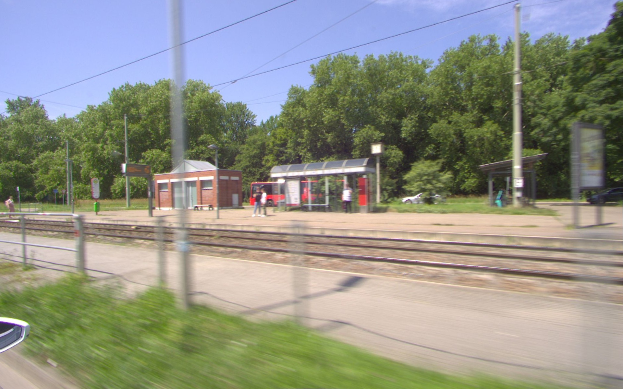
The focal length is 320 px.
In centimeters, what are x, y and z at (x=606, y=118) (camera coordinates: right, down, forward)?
(1990, -532, 2148)

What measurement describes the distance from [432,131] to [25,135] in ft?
306

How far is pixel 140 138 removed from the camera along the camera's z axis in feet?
200

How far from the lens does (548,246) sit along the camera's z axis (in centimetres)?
813

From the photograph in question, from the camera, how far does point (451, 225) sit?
12.1 metres

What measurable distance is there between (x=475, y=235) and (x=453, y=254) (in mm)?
2160

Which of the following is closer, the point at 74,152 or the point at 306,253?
the point at 306,253

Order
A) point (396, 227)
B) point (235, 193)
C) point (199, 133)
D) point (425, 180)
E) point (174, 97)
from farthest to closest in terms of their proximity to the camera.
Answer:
point (199, 133), point (235, 193), point (425, 180), point (396, 227), point (174, 97)

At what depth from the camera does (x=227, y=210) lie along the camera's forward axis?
2507 centimetres

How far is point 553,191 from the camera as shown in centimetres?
4289

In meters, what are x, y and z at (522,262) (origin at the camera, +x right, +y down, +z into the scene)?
(4.38, 1.24, 6.62)

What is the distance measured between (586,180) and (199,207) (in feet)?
83.4

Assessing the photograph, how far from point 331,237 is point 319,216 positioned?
6886 millimetres

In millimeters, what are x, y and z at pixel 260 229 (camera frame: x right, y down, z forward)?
(-2137, 1172, 13202)

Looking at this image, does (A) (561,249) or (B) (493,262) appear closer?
(B) (493,262)

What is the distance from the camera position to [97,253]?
717cm

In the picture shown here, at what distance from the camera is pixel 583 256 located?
721 cm

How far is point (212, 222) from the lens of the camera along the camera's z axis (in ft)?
48.4

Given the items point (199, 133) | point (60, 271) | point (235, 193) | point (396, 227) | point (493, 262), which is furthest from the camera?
point (199, 133)

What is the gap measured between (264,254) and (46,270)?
4.23 metres

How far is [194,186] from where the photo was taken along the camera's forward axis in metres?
28.1

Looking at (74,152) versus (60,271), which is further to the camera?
(74,152)

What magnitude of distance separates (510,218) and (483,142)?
132 feet
